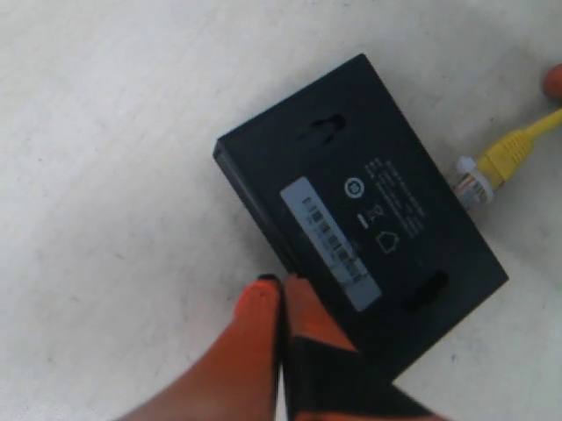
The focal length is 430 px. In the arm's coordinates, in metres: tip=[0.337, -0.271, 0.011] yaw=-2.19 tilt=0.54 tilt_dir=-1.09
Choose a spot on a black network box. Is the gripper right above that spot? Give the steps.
Black network box: at (360, 211)
Where the gripper would land: (272, 299)
Error right in the image ~ 0.019 m
Error up in the image ~ 0.026 m
Image right, in the arm's axes = (cos(yaw), sin(yaw)) = (cos(-2.19), sin(-2.19)) = (-0.580, -0.814)
Image up, in the arm's axes = (-sin(yaw), cos(yaw)) = (0.814, -0.580)
Move = error right * image right + error up * image up = 0.019 * (-0.580, -0.814) + 0.026 * (0.814, -0.580) = (0.010, -0.031) m
Goal = tip + move = (0.337, -0.271) + (0.010, -0.031) = (0.347, -0.302) m
Distance to move = sqrt(0.010**2 + (-0.031)**2) = 0.033 m
Lined up (within 0.02 m)? 0.033 >= 0.02, so no
